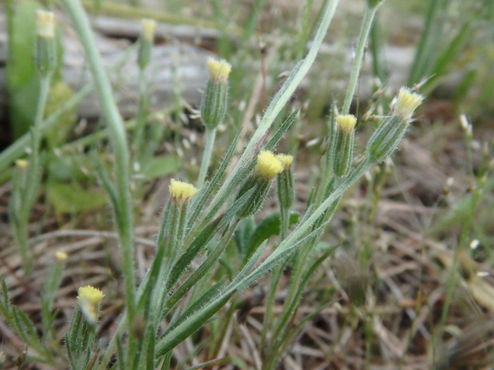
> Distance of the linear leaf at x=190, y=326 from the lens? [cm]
Roughly 8.3 cm.
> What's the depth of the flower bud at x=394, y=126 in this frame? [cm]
9.2 cm, roughly.
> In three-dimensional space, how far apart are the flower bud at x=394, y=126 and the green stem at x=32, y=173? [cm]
It's about 7.3 cm.
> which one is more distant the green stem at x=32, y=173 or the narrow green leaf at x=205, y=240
That's the green stem.
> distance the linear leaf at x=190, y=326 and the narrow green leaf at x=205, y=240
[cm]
~1.1 cm
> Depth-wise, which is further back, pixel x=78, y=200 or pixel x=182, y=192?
Pixel x=78, y=200 is the farther one.
